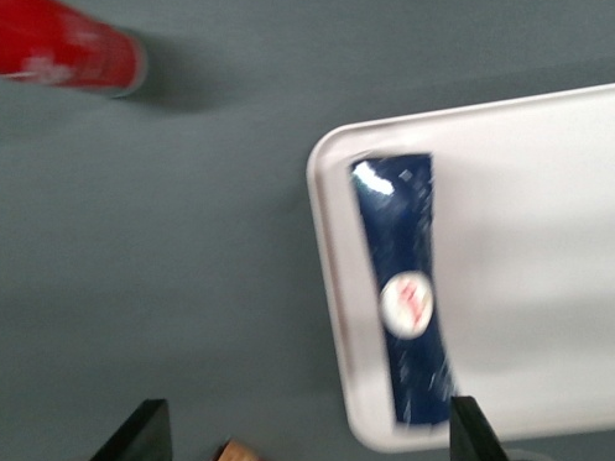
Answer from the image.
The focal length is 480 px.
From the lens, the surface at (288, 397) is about 39 cm away.
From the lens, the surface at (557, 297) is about 35 cm away.
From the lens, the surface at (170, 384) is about 40 cm away.
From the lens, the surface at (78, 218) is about 37 cm away.
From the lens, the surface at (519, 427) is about 37 cm away.
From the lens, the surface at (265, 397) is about 39 cm away.
